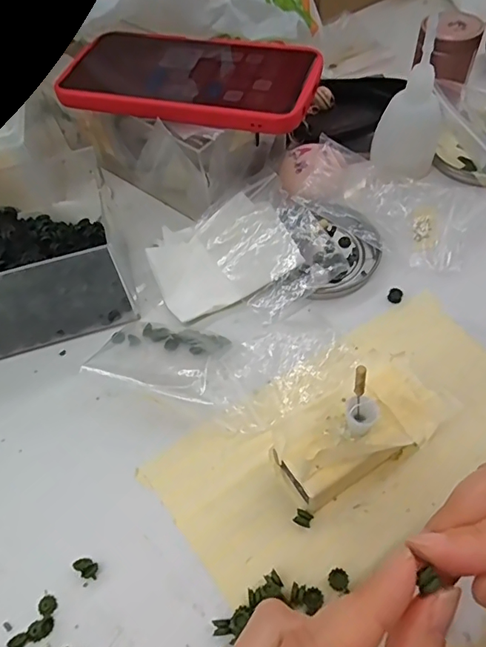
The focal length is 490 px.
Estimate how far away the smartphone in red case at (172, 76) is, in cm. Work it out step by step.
Edge pixels: (68, 64), (313, 93)
Real size ≈ 16.1 cm
Size in the image = √((313 - 68)² + (93 - 64)²) = 247 px
Distance from the camera = focal length · real size / size in the image = 490 · 16.1 / 247 = 31.9 cm
